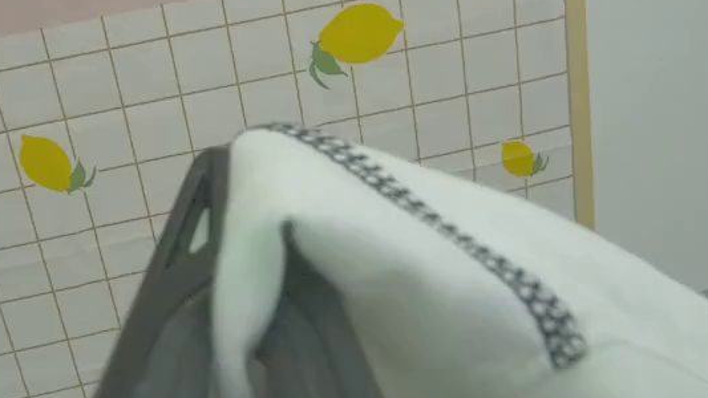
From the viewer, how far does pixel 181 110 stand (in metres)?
0.53

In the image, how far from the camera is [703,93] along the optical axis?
2.940 feet

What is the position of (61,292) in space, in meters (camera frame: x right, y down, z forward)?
(-0.260, 0.086, 0.556)

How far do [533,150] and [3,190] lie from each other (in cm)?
47.9

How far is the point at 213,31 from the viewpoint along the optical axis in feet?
1.70

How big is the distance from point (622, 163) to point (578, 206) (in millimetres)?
249

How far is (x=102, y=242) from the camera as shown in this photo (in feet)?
1.81

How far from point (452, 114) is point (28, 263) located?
1.315 ft

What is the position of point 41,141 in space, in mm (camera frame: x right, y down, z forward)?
(-259, -47, 504)

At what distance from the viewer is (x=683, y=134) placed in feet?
2.98

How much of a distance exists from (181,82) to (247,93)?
2.28 inches

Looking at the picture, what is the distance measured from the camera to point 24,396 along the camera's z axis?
58.0 centimetres

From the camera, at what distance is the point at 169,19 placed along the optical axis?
50.1 centimetres

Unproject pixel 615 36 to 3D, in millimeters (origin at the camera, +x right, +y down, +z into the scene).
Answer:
(304, -196, 827)

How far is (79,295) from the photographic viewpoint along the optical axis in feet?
1.84

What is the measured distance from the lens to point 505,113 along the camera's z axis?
24.59 inches
